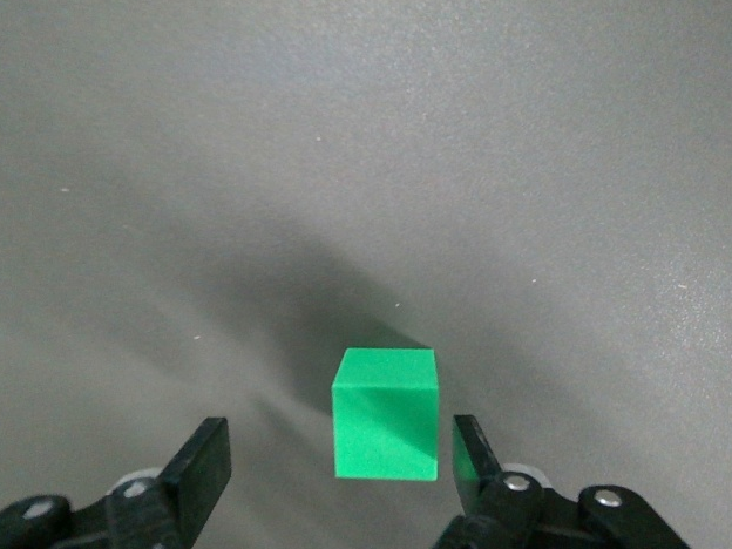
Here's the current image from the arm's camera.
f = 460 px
The green cube @ (385, 414) and the spot at pixel (387, 255) are 2.3 inches apart.
Relative to the camera, the green cube @ (385, 414) is deeper than the spot at pixel (605, 516) by 2.1 inches.
From where the picture was taken, the spot at pixel (419, 428) is about 5.8 inches away.
Seen from the camera, the spot at pixel (323, 415) lies at a depth of 7.3 inches.
